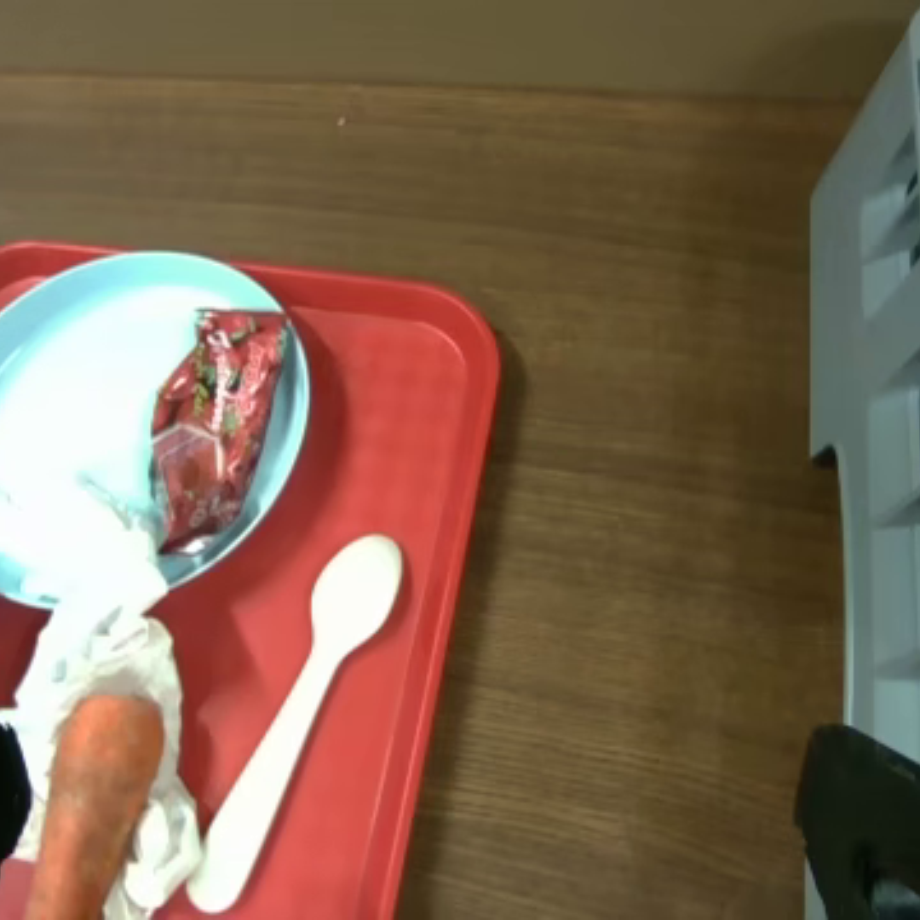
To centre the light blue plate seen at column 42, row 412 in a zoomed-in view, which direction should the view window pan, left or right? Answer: left
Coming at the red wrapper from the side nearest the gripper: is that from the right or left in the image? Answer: right
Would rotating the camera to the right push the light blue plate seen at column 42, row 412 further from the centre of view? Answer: yes
